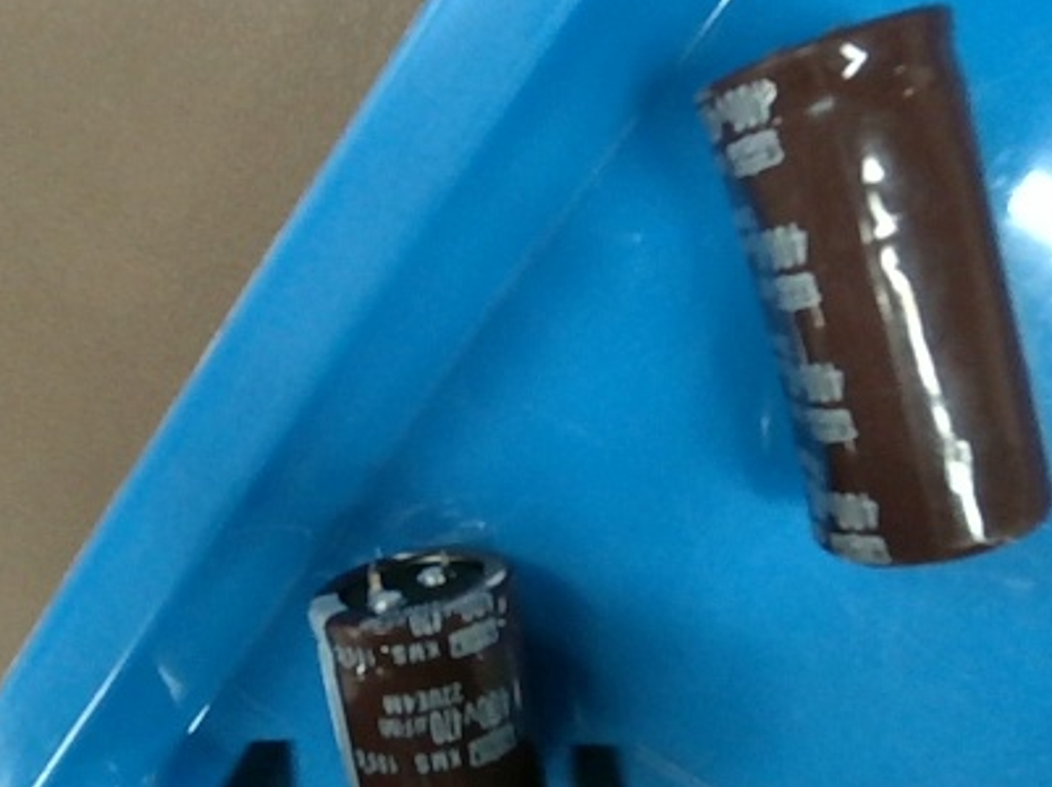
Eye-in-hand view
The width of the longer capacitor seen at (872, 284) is 25 mm.
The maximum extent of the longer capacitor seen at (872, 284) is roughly 59 mm.
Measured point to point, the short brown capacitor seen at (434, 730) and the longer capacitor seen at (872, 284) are 77 mm apart.
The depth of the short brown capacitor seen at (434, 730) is 133 mm.
